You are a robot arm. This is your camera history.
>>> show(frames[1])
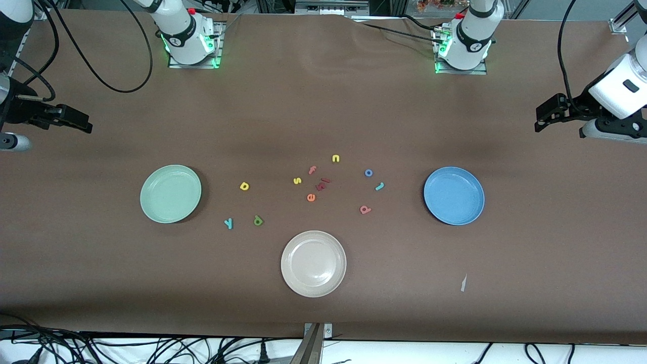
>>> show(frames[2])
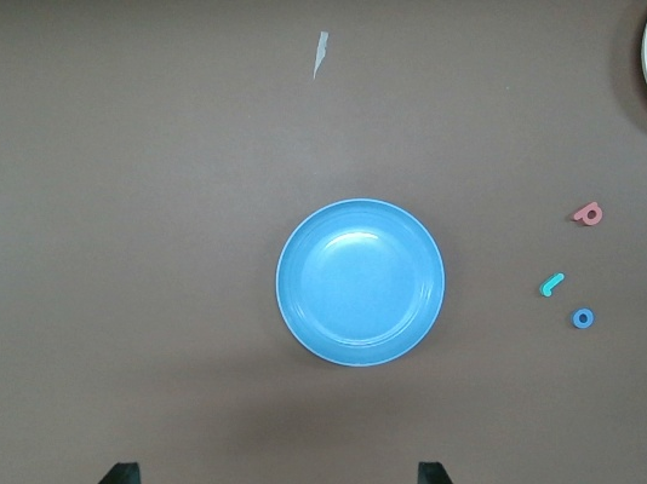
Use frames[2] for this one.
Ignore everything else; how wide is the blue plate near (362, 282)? 199 millimeters
